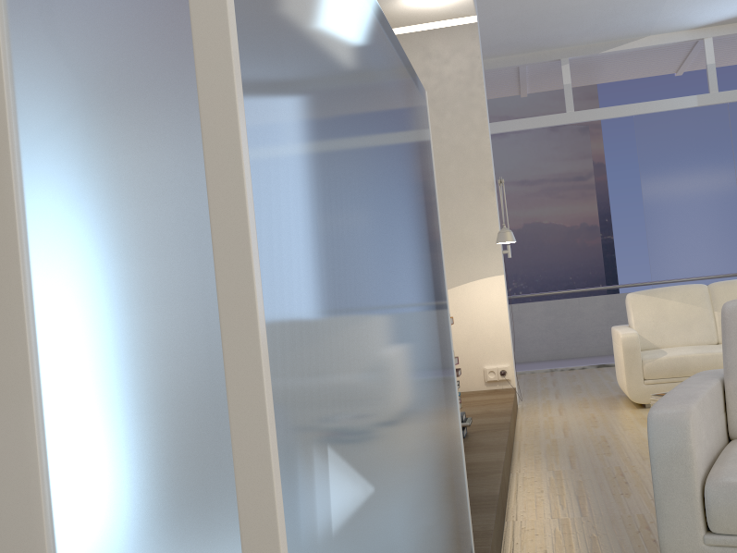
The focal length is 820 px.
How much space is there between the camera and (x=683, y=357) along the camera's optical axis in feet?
19.2

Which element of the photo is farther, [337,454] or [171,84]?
[337,454]

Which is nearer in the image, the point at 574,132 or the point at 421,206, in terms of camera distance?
the point at 421,206

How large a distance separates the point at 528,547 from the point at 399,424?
1.90 meters

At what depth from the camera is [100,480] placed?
0.76m

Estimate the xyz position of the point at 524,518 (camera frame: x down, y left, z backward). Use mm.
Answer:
(1016, -657, -3417)

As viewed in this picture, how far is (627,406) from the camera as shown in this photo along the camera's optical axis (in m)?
6.09

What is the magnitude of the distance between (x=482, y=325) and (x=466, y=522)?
453cm

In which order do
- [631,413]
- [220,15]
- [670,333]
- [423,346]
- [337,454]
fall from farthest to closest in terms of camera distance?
[670,333] > [631,413] > [423,346] > [337,454] > [220,15]

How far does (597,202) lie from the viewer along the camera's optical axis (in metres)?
16.5

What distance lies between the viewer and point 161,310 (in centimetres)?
75

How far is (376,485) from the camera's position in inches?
45.1

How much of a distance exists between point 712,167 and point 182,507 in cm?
907

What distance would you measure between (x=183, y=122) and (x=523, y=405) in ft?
20.5

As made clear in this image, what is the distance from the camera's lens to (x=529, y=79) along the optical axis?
9.96 metres

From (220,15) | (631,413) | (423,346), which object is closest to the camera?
(220,15)

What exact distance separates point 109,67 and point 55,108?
0.06m

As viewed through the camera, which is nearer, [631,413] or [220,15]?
[220,15]

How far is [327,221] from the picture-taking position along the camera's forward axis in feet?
3.37

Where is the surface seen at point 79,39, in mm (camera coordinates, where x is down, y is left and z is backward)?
(-220, 269, -774)

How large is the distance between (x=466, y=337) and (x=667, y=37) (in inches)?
178

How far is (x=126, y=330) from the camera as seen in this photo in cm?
76

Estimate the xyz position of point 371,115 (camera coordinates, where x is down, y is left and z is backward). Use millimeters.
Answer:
(-279, -5, -1421)
